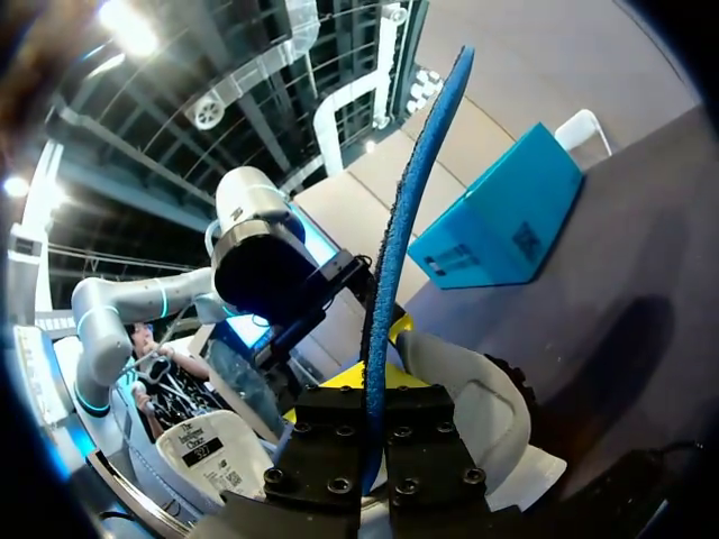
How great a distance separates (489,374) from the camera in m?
0.096

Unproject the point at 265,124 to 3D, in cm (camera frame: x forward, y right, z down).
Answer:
(382.7, -230.9, -319.4)

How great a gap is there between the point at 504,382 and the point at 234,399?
2.829 metres

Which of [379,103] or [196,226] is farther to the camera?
[379,103]

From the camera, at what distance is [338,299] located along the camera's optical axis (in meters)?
1.885

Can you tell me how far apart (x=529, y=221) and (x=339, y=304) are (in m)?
1.731

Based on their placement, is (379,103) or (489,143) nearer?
(489,143)

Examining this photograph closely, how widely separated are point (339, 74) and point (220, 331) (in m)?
5.355

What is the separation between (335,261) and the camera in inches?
7.31

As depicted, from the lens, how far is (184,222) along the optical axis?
12.446ft

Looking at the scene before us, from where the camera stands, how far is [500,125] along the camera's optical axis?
186.6cm

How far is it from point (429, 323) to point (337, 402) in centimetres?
42.7

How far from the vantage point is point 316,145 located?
5065mm

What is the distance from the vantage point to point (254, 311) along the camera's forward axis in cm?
17.9

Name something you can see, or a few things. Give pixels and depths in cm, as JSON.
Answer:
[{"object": "insole", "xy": [399, 236], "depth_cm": 7.5}, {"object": "shoe", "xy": [478, 417], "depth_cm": 8.6}]

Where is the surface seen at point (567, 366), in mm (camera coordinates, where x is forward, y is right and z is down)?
(127, 148, 70)

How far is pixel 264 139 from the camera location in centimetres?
416.2
